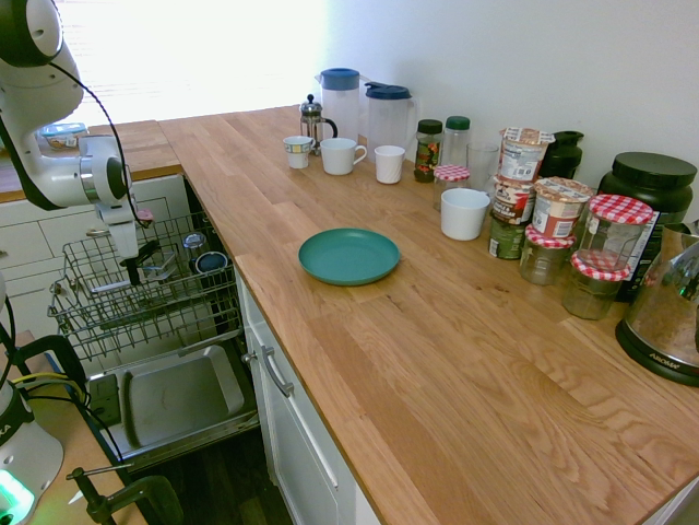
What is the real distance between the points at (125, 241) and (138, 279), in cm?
15.8
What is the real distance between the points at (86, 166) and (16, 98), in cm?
19.3
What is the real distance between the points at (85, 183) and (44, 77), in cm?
24.4
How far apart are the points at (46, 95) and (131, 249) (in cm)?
36.8
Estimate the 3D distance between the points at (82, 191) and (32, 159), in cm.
9.5
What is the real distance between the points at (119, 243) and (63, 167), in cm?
18.1
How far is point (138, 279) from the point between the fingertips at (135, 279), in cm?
1.1
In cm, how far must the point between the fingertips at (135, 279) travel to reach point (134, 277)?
1.6
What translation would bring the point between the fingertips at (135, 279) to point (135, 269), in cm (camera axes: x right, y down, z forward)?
1.1, -2.5, -2.2
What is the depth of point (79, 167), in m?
0.814
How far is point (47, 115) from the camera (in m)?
0.665
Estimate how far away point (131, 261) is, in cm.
101.1
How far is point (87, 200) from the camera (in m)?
0.841
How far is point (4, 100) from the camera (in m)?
0.646
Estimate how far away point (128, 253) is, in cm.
92.4
